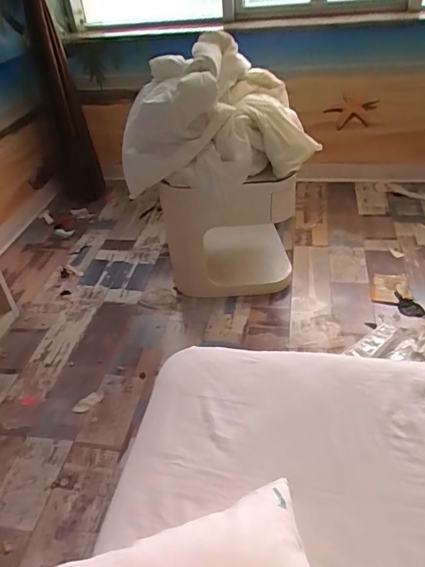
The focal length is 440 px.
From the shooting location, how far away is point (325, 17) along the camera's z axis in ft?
6.438

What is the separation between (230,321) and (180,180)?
0.601 meters

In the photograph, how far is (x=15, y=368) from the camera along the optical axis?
5.665ft

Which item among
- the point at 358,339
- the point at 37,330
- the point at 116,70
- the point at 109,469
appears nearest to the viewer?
the point at 109,469

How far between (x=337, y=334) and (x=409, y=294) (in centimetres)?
39.9

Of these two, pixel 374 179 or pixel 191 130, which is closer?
pixel 191 130

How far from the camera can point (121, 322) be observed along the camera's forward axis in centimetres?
184.0

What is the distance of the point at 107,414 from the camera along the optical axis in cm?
151.9

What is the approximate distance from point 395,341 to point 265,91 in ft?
3.352

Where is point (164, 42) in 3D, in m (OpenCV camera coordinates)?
(-0.229, -1.142, 2.080)

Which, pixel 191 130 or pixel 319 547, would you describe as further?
pixel 191 130

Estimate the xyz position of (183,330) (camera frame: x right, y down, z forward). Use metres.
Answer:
(-0.117, 0.192, 1.784)

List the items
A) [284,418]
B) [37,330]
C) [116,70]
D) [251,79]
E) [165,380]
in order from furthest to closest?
1. [116,70]
2. [37,330]
3. [251,79]
4. [165,380]
5. [284,418]

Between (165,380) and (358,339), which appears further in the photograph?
(358,339)

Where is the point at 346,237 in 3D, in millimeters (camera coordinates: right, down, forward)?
(682, -235, 2237)

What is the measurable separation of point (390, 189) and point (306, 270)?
2.687 ft

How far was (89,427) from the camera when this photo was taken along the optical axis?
1.496 meters

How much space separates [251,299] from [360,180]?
1091mm

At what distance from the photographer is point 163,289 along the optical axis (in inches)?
78.48

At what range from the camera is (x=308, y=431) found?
33.12 inches

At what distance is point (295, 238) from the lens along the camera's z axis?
218.9cm

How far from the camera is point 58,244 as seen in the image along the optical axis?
2.369m

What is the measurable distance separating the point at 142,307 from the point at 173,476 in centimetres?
117.0
